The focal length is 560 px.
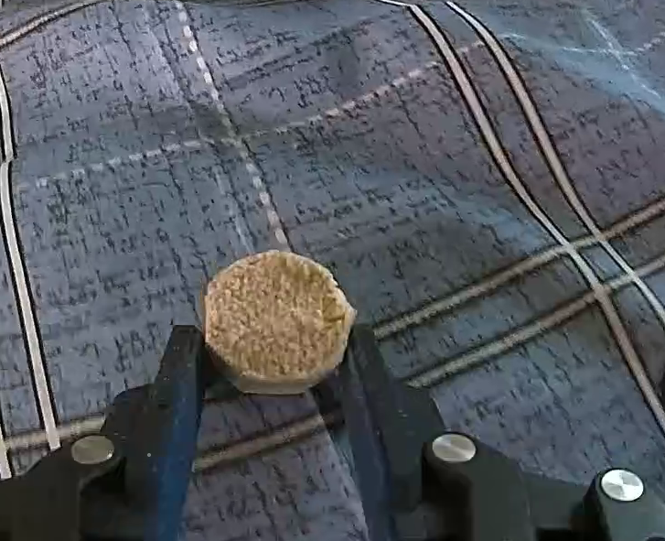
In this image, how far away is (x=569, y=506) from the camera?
74 mm

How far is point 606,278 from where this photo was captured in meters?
0.14

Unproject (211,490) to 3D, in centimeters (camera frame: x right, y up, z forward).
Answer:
(-2.5, -4.9, 11.5)

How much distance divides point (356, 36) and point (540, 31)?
0.227 feet

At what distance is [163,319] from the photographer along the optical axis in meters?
0.13

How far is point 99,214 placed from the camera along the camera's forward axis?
14.2 cm

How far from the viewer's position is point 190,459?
0.292ft

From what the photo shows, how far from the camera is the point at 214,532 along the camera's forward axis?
0.11 meters

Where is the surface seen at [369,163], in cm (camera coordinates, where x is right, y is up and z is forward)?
(1.1, 3.0, 15.8)

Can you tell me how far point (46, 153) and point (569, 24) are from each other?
7.43 inches

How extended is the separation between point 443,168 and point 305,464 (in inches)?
3.56

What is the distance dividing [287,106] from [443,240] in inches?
2.44

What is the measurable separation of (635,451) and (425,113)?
0.369 ft

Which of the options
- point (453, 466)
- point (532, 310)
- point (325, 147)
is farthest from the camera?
point (325, 147)

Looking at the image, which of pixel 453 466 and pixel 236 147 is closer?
pixel 453 466

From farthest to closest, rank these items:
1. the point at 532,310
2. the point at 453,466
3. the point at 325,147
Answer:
the point at 325,147 → the point at 532,310 → the point at 453,466

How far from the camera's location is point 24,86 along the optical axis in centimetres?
16.0

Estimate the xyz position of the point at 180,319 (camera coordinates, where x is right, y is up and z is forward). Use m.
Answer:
(-0.036, -0.012, 0.133)

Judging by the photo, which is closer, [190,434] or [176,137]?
[190,434]

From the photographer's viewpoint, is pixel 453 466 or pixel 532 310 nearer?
pixel 453 466

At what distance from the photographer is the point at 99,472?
0.238 feet

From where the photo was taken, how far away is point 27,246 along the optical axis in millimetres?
136

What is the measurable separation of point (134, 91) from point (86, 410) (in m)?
0.10
